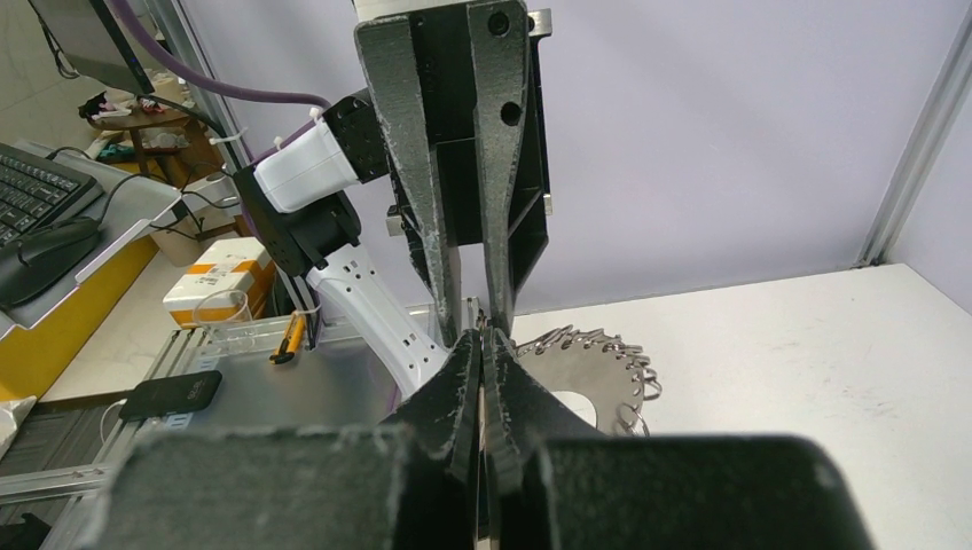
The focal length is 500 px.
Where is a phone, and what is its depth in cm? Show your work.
Position in the image: (177, 394)
Endpoints: (126, 402), (217, 388)
Size in pixels = sqrt((217 - 126)^2 + (402 - 388)^2) = 92 px
Actual size ≈ 15.1 cm
Depth = focal length * actual size / size in pixels = 500 * 15.1 / 92 = 82.1 cm
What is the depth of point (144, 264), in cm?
255.5
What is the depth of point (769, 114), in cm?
70.6
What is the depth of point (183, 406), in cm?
76.4
